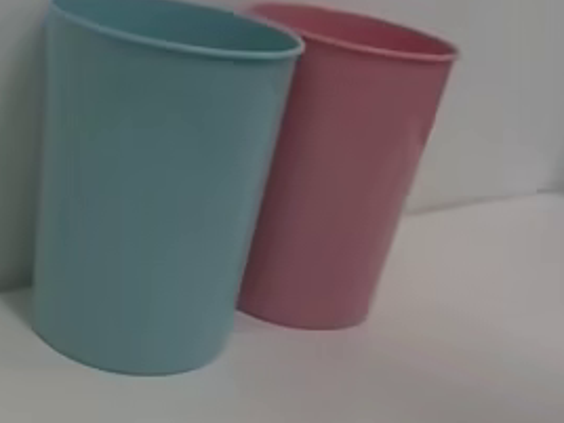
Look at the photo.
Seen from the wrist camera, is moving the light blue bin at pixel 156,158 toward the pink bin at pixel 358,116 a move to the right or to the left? right
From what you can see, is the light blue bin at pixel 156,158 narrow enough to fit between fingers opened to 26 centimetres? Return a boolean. True
